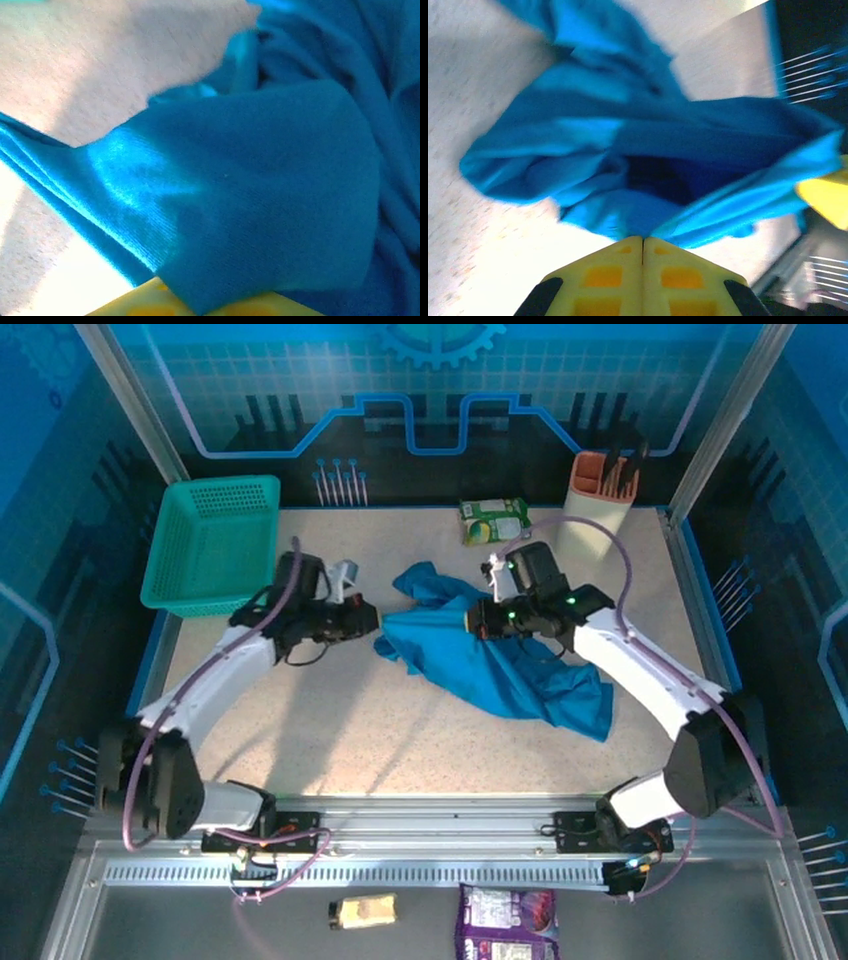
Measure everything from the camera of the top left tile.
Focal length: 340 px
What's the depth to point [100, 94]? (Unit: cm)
The depth is 37.6 centimetres.
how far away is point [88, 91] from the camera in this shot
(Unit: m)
Estimated at 0.386 metres.
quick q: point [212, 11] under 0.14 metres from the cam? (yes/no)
No.
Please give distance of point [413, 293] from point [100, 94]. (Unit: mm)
Straight line: 335 millimetres.
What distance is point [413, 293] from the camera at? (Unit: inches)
About 8.0 inches.
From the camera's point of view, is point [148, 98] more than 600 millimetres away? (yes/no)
No.
